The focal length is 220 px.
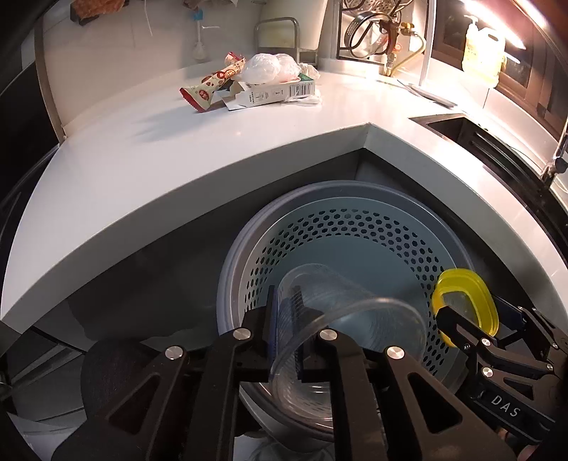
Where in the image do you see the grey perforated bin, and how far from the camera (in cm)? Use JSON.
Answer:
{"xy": [355, 231], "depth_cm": 29.2}

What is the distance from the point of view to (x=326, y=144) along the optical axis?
0.670 ft

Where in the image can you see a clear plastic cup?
(341, 319)

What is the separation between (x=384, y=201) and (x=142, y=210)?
25.1 cm

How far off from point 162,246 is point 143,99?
0.478 meters

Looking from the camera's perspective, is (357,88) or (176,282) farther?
(357,88)

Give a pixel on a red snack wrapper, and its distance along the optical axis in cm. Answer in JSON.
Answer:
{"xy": [209, 89], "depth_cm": 21.0}

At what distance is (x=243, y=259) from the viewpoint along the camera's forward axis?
0.634 ft

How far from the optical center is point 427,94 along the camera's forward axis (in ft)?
1.246

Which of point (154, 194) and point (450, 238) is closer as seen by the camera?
point (154, 194)

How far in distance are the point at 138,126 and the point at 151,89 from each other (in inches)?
14.72

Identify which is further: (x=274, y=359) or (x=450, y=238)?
(x=450, y=238)

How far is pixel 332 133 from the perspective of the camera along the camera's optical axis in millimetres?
197

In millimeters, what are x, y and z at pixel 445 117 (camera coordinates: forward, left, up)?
(305, -332, 247)

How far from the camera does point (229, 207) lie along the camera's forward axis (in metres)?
0.189

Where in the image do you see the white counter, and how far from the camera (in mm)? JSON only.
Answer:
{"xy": [142, 156], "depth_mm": 173}

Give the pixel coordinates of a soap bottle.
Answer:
(483, 46)

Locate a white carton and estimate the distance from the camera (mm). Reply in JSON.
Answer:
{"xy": [273, 94], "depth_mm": 235}

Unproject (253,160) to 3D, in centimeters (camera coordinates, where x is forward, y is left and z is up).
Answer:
(16.6, 2.5, 6.2)

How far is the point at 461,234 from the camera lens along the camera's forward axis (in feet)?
0.629

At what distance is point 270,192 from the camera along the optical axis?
213 millimetres

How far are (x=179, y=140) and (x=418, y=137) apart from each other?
269 millimetres

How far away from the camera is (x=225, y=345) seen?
0.072 meters
